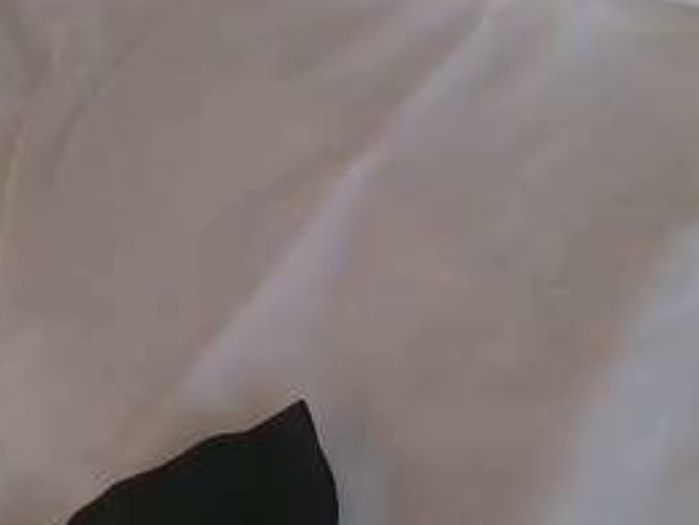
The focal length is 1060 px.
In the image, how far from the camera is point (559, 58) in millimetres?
405

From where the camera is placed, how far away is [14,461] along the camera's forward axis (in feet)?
1.233

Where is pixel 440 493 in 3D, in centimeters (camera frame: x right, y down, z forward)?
(2.6, 6.7, 30.5)

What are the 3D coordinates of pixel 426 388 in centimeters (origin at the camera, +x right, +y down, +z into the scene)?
(2.4, 3.9, 33.0)

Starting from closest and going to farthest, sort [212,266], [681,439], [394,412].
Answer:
[681,439] → [394,412] → [212,266]

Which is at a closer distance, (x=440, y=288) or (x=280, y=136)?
(x=440, y=288)

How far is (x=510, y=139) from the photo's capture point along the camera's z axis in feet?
1.272

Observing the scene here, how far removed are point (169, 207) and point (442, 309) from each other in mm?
139

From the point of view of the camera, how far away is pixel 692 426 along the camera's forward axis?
28.9 cm

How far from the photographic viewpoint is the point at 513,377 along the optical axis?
321 mm

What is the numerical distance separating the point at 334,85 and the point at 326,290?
0.113 metres

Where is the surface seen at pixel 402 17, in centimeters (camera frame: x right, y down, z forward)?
(2.2, -10.4, 46.1)

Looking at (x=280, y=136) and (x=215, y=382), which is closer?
(x=215, y=382)

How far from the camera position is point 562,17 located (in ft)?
1.379

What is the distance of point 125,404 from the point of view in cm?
36.9

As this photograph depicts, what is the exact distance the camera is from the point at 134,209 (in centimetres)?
44.0

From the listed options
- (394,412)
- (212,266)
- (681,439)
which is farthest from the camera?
(212,266)

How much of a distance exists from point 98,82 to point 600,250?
29.0cm

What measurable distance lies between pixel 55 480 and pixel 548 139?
210mm

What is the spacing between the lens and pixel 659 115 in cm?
36.6

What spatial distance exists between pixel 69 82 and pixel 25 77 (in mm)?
51

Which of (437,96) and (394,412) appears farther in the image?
(437,96)

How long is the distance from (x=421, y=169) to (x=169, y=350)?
0.113 metres
